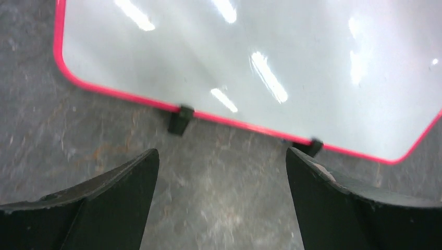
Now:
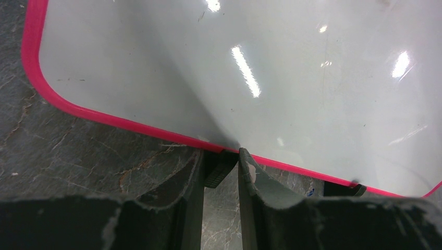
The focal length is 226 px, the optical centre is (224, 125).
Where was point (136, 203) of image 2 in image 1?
on the gripper
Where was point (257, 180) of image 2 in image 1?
on the gripper
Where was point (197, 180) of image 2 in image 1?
on the gripper
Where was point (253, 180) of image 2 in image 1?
on the gripper
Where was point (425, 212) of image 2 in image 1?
on the gripper
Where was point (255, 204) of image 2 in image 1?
on the gripper
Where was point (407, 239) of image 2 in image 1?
on the gripper
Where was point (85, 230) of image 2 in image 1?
on the gripper
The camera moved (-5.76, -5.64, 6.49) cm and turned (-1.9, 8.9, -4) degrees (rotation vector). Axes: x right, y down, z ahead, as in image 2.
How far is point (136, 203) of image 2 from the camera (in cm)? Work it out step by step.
In image 1: it moves with the camera, so can't triangulate
Depth by eye ≈ 3.8 cm
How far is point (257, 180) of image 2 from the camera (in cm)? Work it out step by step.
In image 1: it moves with the camera, so can't triangulate
Depth by eye ≈ 9.2 cm
